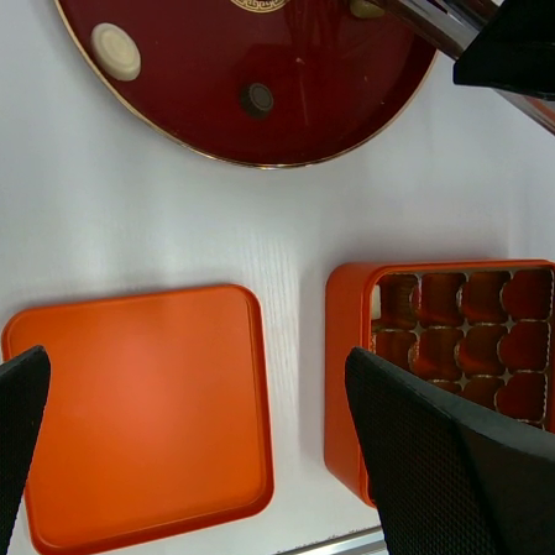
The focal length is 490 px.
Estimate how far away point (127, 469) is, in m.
0.36
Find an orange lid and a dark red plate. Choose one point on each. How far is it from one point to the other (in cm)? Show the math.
Orange lid: pixel (152, 448), depth ~ 36.4 cm
Dark red plate: pixel (339, 73), depth ~ 36.9 cm
Offset in the image plane ~ 31.8 cm
Depth offset = 36.9 - 36.4 = 0.5 cm
Straight-line distance = sqrt(offset in the image plane**2 + depth offset**2) = sqrt(31.8**2 + 0.5**2) = 31.8 cm
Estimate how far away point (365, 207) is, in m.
0.39
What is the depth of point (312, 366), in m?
0.39
